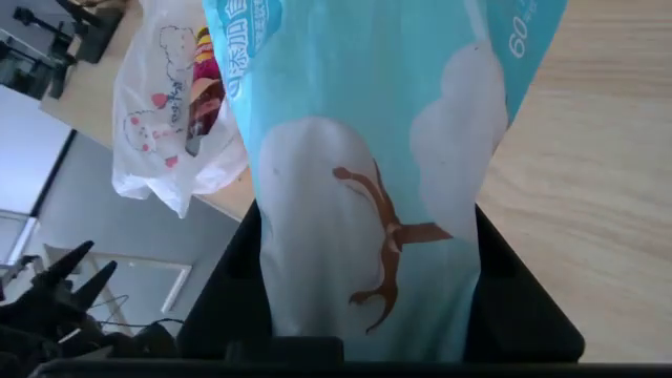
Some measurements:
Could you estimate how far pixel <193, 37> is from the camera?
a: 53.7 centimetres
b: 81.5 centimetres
a
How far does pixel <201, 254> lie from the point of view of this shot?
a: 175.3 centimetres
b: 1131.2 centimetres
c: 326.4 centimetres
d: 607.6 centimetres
a
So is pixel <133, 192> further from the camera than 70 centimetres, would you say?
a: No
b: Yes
a
